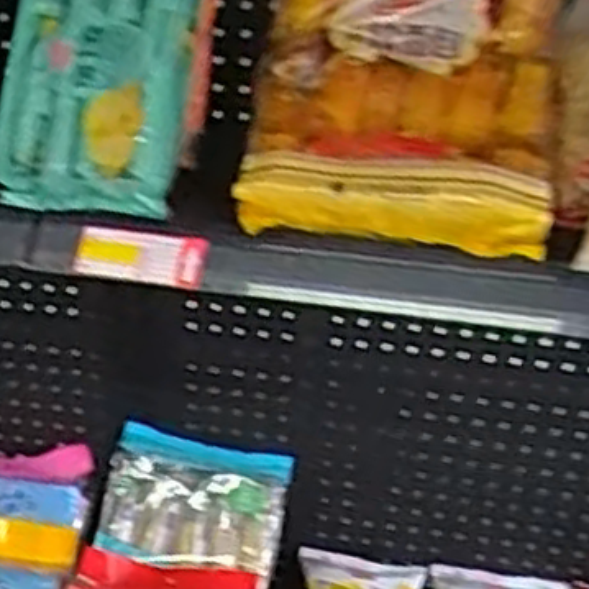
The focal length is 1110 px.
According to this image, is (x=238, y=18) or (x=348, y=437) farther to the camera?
(x=348, y=437)

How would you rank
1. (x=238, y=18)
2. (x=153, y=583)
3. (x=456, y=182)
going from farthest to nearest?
(x=153, y=583), (x=238, y=18), (x=456, y=182)

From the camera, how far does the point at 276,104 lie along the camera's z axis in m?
0.860

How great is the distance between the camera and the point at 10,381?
3.879 ft

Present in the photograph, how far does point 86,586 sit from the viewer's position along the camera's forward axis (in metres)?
1.085

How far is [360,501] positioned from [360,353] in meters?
0.178

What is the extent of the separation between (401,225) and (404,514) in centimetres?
48.9

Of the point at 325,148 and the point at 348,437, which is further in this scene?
the point at 348,437

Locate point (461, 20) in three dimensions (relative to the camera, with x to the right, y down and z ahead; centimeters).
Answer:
(12.2, -20.1, 85.4)

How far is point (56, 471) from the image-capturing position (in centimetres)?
119.4

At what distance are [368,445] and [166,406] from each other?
21.7 cm

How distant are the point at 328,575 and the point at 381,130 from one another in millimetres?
553

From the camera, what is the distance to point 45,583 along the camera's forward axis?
1.083 metres

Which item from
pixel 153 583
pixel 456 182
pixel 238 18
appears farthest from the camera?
pixel 153 583

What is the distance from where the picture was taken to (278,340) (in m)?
1.116

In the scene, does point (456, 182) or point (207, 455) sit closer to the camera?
point (456, 182)

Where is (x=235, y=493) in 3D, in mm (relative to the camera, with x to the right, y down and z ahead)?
(-62, 209, 1161)

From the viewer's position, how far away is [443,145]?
0.816 metres

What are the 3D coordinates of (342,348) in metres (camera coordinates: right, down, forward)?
(0.047, 0.055, 1.117)

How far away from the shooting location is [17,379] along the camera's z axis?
117.8 cm

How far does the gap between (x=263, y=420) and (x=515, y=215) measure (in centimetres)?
46.6

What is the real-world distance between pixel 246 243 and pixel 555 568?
587 millimetres

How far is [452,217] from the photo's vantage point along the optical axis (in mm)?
784
